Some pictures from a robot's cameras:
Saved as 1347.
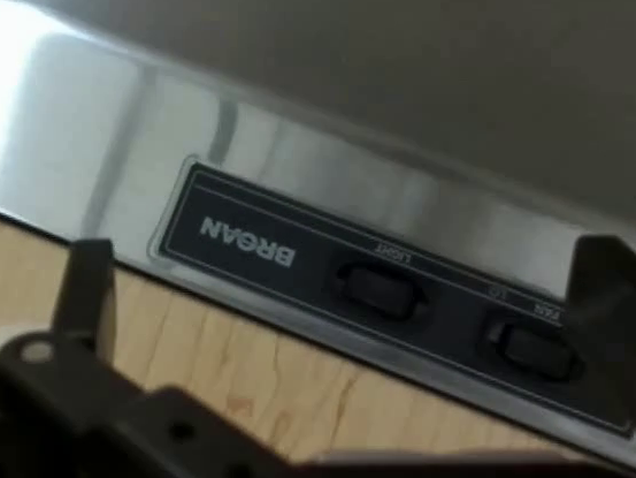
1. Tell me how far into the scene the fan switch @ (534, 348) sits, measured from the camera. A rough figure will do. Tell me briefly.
Close to 255 millimetres.
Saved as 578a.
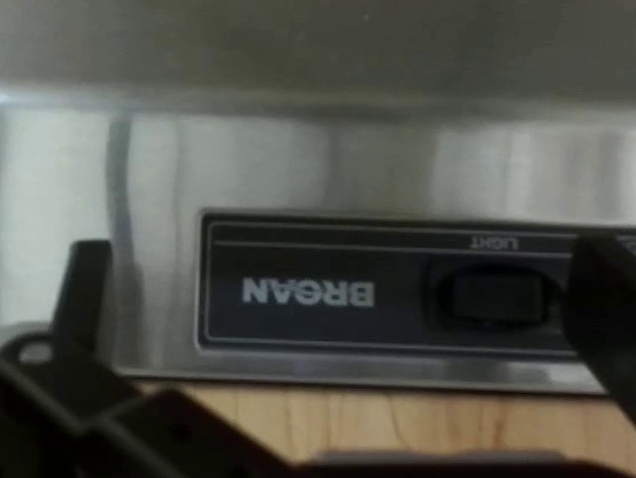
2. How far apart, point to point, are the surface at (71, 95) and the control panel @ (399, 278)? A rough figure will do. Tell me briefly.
~85 millimetres
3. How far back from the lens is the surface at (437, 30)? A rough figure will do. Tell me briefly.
That's 175 millimetres.
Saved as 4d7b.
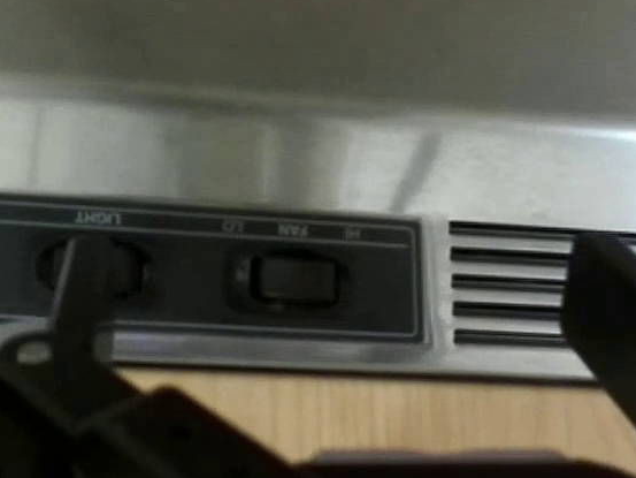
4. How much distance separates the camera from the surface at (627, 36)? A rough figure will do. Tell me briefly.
About 200 millimetres.
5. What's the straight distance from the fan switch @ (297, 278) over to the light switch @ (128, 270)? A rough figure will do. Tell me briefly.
The distance is about 39 millimetres.
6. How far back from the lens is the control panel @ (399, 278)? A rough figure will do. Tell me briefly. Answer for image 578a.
Close to 194 millimetres.
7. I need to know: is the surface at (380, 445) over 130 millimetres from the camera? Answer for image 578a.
Yes
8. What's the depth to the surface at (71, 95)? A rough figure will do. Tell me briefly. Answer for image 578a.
The surface at (71, 95) sits about 185 millimetres away.
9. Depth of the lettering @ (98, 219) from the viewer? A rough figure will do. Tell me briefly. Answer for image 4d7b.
Roughly 192 millimetres.
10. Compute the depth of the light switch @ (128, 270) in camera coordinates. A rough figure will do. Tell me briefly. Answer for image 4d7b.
190 millimetres or so.
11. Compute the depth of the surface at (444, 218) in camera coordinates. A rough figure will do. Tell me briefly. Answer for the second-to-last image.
The depth is 197 millimetres.
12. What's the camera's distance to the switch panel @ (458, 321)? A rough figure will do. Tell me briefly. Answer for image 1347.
Estimated at 257 millimetres.
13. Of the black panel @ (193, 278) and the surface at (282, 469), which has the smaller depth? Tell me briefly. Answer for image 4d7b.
The surface at (282, 469) is nearer.
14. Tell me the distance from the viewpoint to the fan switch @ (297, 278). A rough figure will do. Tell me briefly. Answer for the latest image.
About 198 millimetres.
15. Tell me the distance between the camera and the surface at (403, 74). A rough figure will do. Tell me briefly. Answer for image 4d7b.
203 millimetres from the camera.
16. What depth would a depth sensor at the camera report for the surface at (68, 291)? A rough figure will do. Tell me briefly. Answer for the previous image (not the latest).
I'd say 130 millimetres.
